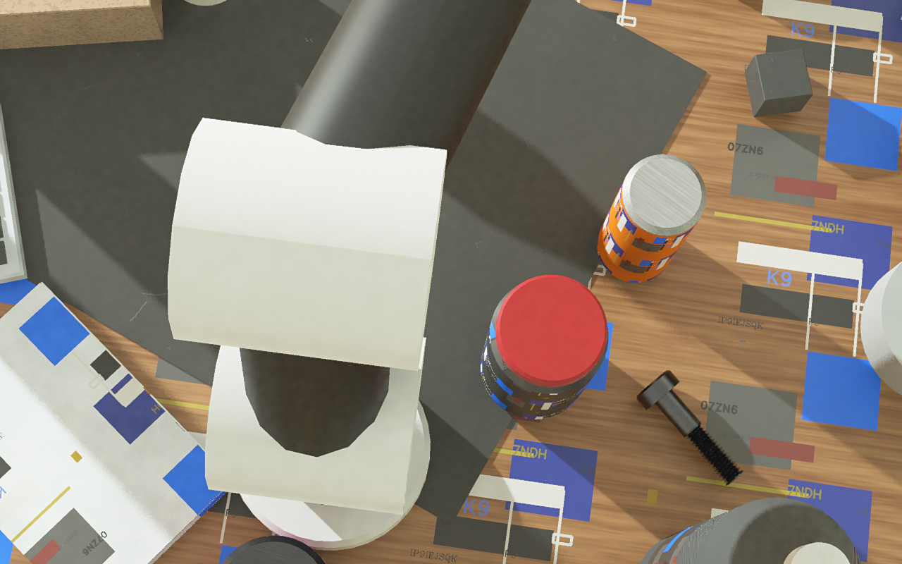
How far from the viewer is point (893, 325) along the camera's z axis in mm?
1031

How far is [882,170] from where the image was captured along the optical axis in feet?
3.632

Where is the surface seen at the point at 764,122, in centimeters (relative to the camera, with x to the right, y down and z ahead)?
(22.8, -11.6, 111.3)

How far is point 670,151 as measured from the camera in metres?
1.105

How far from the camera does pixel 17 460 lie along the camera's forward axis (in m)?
1.019

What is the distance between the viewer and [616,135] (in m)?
1.105

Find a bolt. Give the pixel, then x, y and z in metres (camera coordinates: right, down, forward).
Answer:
(687, 423), at (0.160, 0.095, 1.036)

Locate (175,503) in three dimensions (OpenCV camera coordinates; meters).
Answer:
(-0.182, 0.147, 1.016)

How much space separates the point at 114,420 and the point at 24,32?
283 millimetres

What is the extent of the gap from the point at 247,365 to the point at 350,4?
0.186 meters

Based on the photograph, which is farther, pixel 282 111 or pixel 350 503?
pixel 282 111

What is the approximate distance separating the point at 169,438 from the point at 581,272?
0.306m

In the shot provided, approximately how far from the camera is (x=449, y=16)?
2.313 feet

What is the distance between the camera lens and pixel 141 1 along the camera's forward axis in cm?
105.3

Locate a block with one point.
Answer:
(778, 82)

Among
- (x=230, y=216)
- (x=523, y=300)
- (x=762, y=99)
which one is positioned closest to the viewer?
(x=230, y=216)

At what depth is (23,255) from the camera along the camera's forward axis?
41.95 inches

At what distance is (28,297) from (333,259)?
1.531ft

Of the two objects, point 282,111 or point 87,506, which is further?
point 282,111
